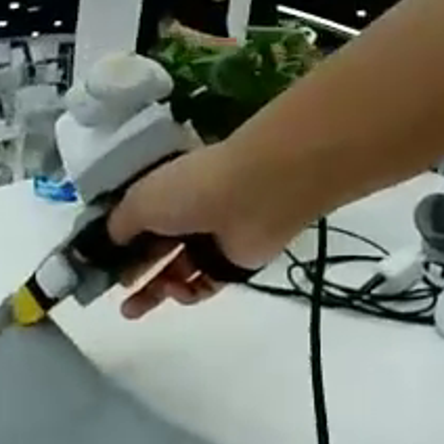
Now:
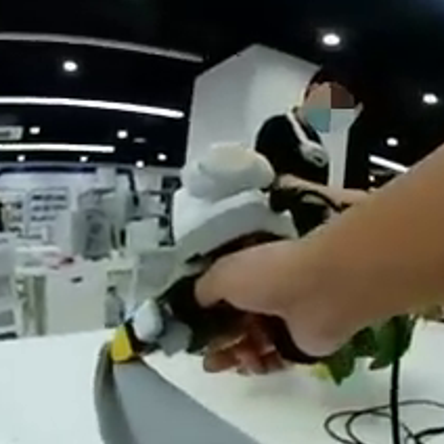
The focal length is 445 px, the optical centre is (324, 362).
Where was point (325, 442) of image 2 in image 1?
hidden
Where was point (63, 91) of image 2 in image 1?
out of view
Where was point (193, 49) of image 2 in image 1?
out of view
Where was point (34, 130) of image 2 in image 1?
out of view
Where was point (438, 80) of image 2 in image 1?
out of view
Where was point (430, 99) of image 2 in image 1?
out of view
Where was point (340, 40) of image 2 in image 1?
out of view
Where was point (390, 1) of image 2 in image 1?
out of view
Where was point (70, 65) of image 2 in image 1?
out of view
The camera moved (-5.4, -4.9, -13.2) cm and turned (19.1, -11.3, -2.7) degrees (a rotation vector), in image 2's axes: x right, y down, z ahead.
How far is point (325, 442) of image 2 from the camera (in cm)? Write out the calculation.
In image 1: hidden, so can't triangulate
Estimated depth ≈ 63.3 cm
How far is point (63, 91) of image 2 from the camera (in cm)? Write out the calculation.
In image 1: out of view, so can't triangulate
Estimated depth ≈ 376.9 cm
